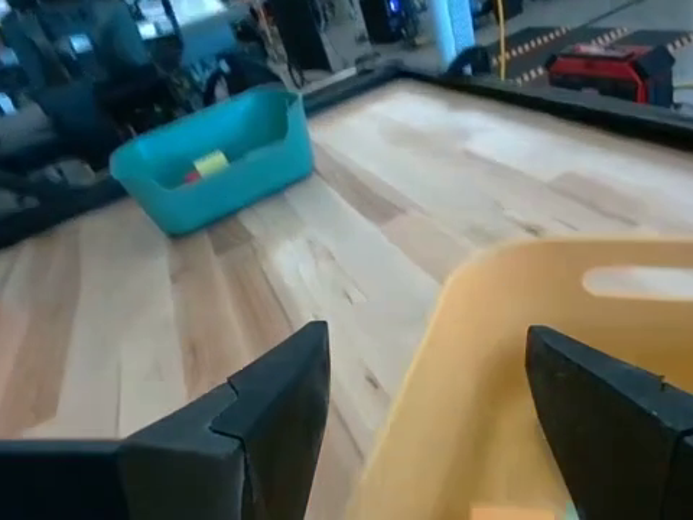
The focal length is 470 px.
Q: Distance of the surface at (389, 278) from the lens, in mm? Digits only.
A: 324
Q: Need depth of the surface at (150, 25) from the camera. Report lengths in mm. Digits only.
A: 495
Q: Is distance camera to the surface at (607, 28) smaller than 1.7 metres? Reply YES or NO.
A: NO.
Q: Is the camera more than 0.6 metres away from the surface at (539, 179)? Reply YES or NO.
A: NO.
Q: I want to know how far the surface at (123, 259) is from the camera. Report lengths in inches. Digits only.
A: 19.3
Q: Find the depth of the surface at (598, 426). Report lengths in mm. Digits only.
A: 71
